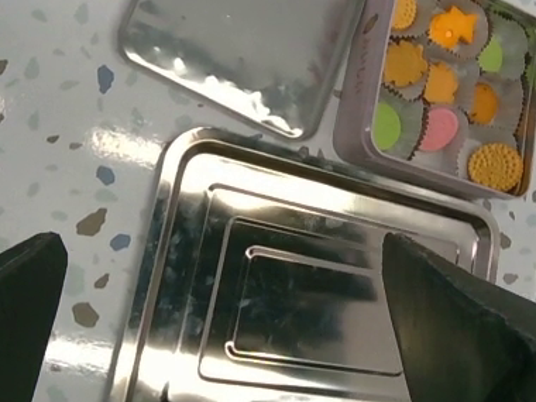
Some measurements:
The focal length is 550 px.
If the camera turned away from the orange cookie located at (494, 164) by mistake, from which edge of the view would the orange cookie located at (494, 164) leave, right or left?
Right.

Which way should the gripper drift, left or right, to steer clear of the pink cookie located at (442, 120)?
Left.

